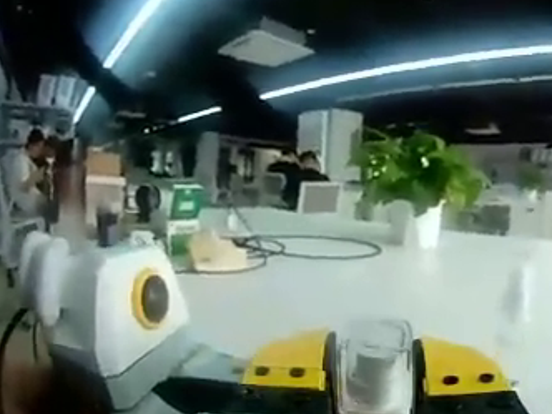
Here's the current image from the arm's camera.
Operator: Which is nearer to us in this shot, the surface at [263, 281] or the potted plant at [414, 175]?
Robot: The surface at [263, 281].
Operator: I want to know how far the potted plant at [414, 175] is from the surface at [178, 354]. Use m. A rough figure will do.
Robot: 0.8m.
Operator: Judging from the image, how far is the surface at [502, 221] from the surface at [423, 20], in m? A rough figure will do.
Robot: 2.1m.
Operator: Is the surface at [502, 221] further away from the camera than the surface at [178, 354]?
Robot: Yes.
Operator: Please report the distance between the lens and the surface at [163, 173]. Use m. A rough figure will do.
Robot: 5.8m.
